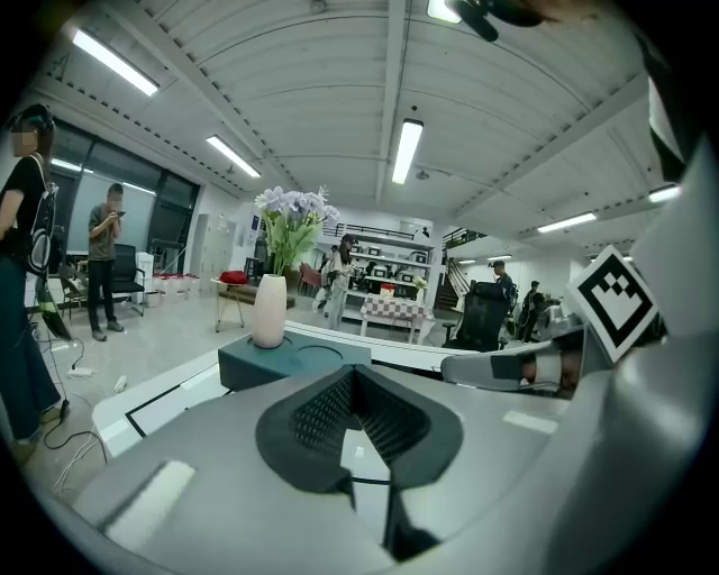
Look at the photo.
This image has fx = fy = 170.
the box seen at (294, 361) to pixel (284, 247) straight line (meters) = 0.19
which nearer the box seen at (294, 361) vs pixel (456, 193) = box seen at (294, 361)
closest between pixel (424, 164) and pixel (299, 174) = pixel (424, 164)
more distant: pixel (493, 329) or pixel (233, 379) = pixel (493, 329)
camera-to-pixel (418, 180) distance (meters) = 2.71
measured depth of pixel (284, 247) (meters) = 0.29
3D dist pixel (418, 180) to pixel (456, 193) (meters) = 0.85
